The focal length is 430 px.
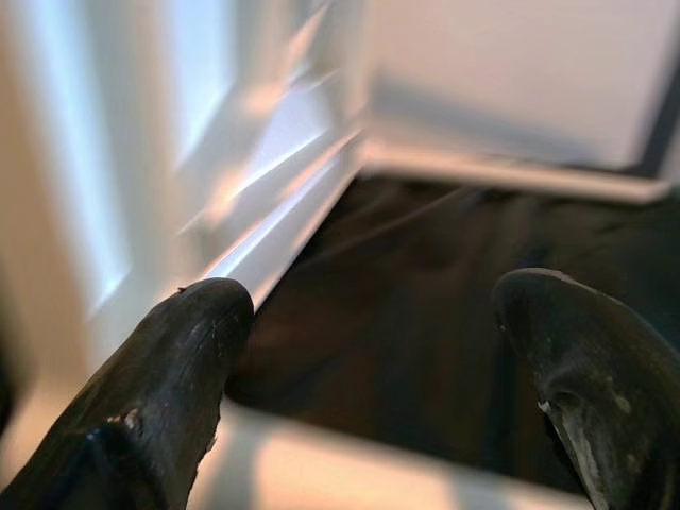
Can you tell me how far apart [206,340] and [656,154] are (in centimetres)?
92.5

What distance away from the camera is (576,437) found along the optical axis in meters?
0.071

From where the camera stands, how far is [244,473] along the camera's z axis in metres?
0.200

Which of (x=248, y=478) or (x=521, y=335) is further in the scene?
(x=248, y=478)

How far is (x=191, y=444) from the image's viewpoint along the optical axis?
71 mm

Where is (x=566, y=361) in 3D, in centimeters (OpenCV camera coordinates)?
(3.8, 2.0, 7.3)

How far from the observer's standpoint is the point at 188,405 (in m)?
0.069

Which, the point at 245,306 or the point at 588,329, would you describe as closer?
the point at 588,329

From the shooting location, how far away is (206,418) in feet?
0.251

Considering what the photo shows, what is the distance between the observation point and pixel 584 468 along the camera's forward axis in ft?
0.228

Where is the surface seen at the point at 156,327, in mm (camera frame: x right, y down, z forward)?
(-30, 14, 71)

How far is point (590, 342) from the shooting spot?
0.221 feet

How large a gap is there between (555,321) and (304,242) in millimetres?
338

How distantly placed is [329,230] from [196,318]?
14.16 inches

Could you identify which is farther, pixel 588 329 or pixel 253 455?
pixel 253 455

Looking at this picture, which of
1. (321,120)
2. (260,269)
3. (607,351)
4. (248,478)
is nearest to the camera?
(607,351)

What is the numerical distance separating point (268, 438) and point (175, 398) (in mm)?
167

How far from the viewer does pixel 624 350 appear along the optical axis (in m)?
0.062

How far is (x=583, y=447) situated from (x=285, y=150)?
32.5cm

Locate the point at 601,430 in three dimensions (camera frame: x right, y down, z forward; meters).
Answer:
(0.040, 0.029, 0.066)

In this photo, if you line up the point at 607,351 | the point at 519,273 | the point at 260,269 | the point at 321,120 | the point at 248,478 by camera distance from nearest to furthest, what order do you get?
the point at 607,351
the point at 519,273
the point at 248,478
the point at 260,269
the point at 321,120

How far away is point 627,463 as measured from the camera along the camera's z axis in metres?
0.062

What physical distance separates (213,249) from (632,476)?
229mm
